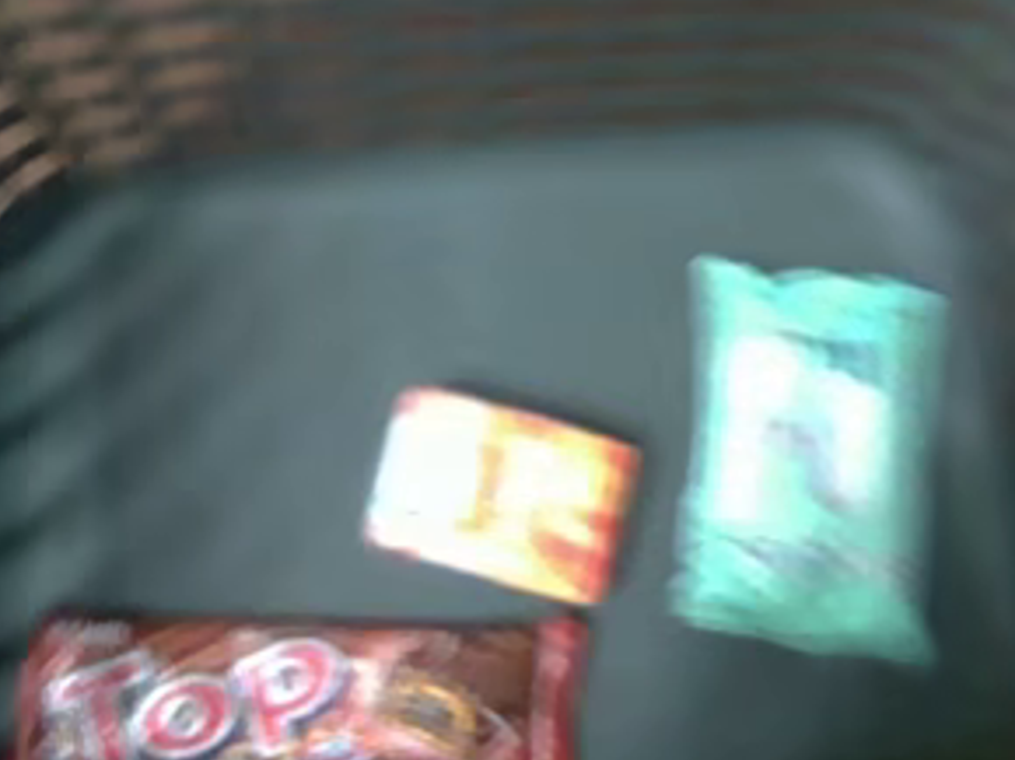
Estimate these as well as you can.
[request] Which side should I shove the red bar from, left or right, so it slides out of the frame across the more distant side edge?
[reply] left
[request] Treating the image as a 2D array with row 0 at the bottom, is the red bar in a higher-numbered row than the orange packet located at (502, 492)?
[reply] no
[request] Counting items across the picture from one side, which side, right or left, should you count from for the red bar to be counted after the orange packet located at (502, 492)?
[reply] right
[request] In the camera image, which way should you move to go from the orange packet located at (502, 492) toward the pale green packet located at (810, 457), left or right?
[reply] right
[request] Cropping in from just one edge, from which edge, top or bottom, would the orange packet located at (502, 492) survive longer than the red bar?
[reply] bottom
